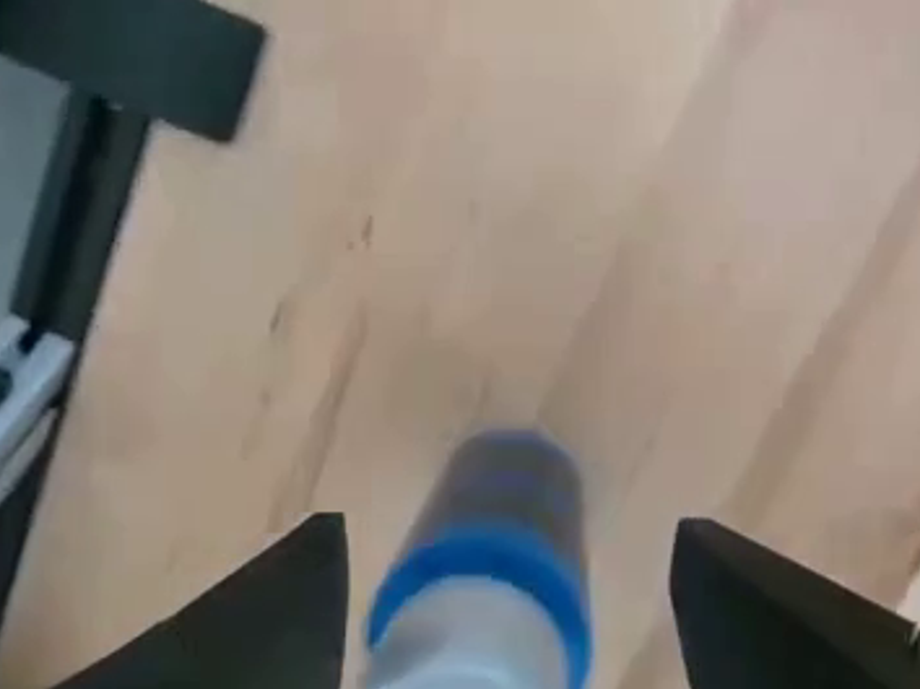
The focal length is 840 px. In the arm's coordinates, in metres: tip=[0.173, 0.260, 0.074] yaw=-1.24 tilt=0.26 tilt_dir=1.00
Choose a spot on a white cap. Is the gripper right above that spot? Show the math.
White cap: at (476, 640)
Going straight down, the gripper lands at: (524, 607)
Gap right in the image ≈ -0.004 m
Gap up in the image ≈ 0.001 m
Image right, in the arm's axes = (cos(yaw), sin(yaw)) = (cos(-1.24), sin(-1.24)) = (0.325, -0.946)
Image up, in the arm's axes = (-sin(yaw), cos(yaw)) = (0.946, 0.325)
Move = gap right · image right + gap up · image up = -0.004 · (0.325, -0.946) + 0.001 · (0.946, 0.325) = (0.000, 0.004) m
New position = tip + move = (0.173, 0.260) + (0.000, 0.004) = (0.173, 0.264) m
Distance to move = √(0.000² + 0.004²) = 0.004 m
Lined up (within 0.02 m)? 0.004 < 0.02, so yes
